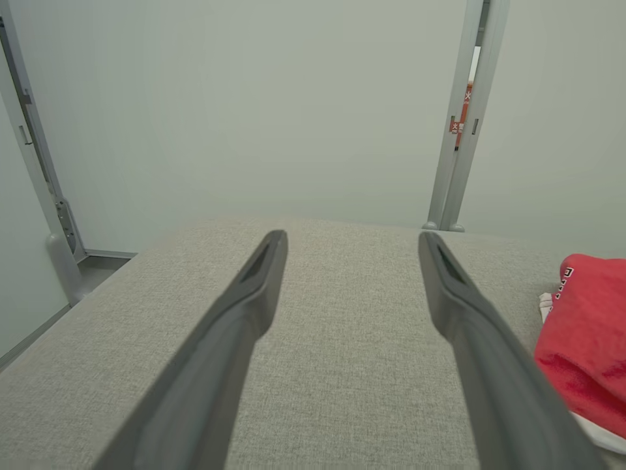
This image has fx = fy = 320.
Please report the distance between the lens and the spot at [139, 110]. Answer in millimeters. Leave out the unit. 759
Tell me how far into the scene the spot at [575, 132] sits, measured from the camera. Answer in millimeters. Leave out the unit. 635
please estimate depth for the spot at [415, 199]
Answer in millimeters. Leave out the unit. 767
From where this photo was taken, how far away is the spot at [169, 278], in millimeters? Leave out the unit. 374
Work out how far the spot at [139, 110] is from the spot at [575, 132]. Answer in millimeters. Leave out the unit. 989
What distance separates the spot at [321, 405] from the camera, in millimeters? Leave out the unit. 230
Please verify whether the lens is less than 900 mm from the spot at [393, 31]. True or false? True
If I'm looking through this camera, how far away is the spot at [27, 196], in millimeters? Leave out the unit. 629
